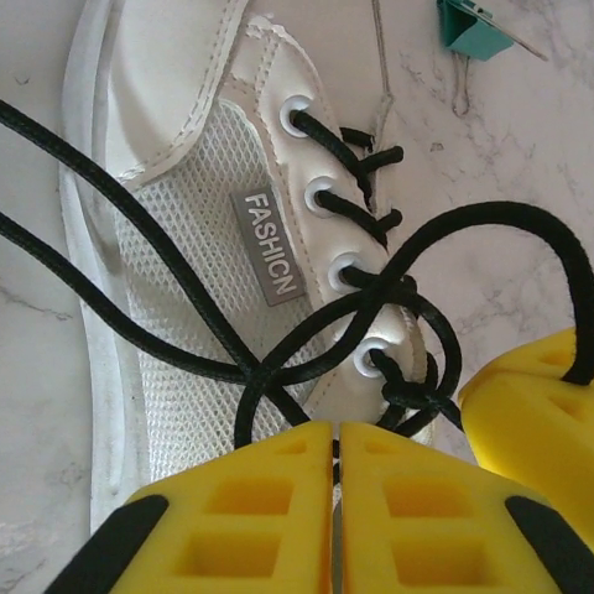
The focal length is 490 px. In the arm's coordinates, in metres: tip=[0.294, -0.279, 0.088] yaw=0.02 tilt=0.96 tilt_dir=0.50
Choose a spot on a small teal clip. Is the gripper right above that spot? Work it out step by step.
Small teal clip: at (475, 27)
Spot straight below the gripper: (232, 408)
Error right in the image ≈ 0.180 m
Error up in the image ≈ 0.148 m
Image right, in the arm's axes = (cos(yaw), sin(yaw)) = (cos(0.02), sin(0.02)) = (1.000, 0.020)
Image up, in the arm's axes = (-sin(yaw), cos(yaw)) = (-0.020, 1.000)
Move = error right × image right + error up × image up = 0.180 × (1.000, 0.020) + 0.148 × (-0.020, 1.000) = (0.177, 0.152) m
Target = tip + move = (0.294, -0.279) + (0.177, 0.152) = (0.471, -0.127) m
Distance to move = √(0.177² + 0.152²) = 0.233 m
Lined up (within 0.02 m)? 0.233 ≥ 0.02, so no
